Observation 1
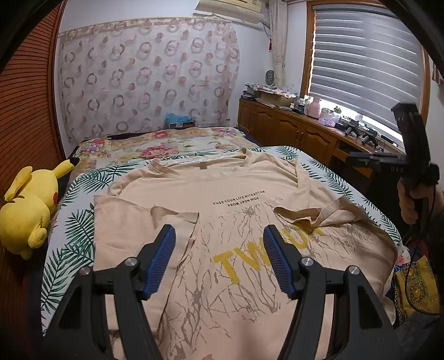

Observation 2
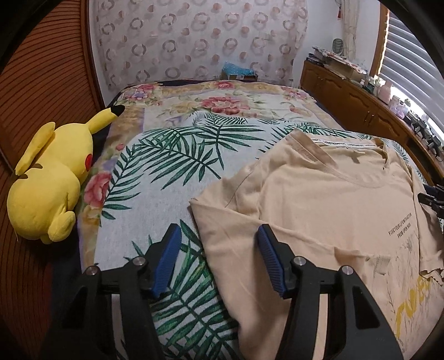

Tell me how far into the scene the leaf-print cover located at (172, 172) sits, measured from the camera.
6.4 in.
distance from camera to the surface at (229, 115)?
30.1 in.
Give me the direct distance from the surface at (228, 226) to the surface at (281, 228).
1.6 in.
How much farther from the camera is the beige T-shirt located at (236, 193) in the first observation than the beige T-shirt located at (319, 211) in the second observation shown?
6.7 in.
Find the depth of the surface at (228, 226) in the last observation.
4.7 in.
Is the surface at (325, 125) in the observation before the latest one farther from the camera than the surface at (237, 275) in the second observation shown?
Yes.
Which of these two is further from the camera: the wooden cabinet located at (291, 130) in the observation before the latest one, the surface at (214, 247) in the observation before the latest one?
The wooden cabinet located at (291, 130) in the observation before the latest one.
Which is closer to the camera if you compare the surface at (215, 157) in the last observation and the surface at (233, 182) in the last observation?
The surface at (233, 182) in the last observation.
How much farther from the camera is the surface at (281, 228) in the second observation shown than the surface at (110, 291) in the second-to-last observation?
2.5 in.
